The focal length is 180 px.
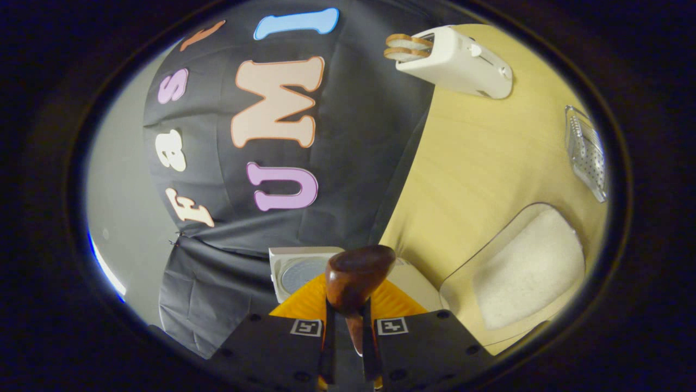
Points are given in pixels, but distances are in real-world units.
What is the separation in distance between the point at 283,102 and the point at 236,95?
0.675ft

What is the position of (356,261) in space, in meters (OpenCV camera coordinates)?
(0.004, 0.034, 0.081)

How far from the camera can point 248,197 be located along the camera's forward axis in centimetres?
73.5

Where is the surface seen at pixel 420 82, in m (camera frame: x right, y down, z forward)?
(0.275, -0.506, 0.472)

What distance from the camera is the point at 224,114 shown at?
46.5cm

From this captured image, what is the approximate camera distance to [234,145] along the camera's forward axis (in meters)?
0.550

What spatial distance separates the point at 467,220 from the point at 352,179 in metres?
0.501

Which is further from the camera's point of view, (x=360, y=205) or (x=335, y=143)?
(x=360, y=205)

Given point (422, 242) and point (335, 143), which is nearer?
point (422, 242)

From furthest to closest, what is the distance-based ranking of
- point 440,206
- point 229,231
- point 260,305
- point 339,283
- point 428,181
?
point 229,231 > point 260,305 > point 428,181 > point 440,206 > point 339,283

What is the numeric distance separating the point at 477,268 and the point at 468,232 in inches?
3.71

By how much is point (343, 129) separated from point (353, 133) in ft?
0.129

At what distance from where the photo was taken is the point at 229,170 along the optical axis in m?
0.622

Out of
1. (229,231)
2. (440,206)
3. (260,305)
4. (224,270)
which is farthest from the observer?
(229,231)

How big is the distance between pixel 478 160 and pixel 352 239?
2.461 feet

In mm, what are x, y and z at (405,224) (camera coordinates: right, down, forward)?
(202, 95, 579)

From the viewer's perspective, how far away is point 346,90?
0.492 metres

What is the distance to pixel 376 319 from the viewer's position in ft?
0.233

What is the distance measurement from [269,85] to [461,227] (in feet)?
2.488

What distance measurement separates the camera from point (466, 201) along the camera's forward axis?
0.326 metres

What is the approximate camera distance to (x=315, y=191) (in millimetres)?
751

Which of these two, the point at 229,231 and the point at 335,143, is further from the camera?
the point at 229,231

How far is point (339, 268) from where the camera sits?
79mm
